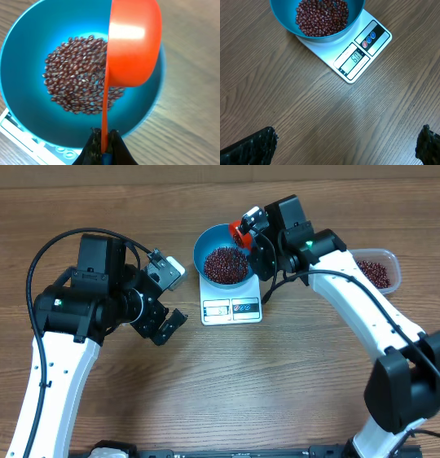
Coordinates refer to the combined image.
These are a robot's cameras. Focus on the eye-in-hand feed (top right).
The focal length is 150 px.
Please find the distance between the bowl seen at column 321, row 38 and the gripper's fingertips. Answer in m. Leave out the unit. 0.196
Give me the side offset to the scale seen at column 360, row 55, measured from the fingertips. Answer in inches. 1.0 to the right
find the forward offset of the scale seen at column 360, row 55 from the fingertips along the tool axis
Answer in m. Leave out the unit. 0.254
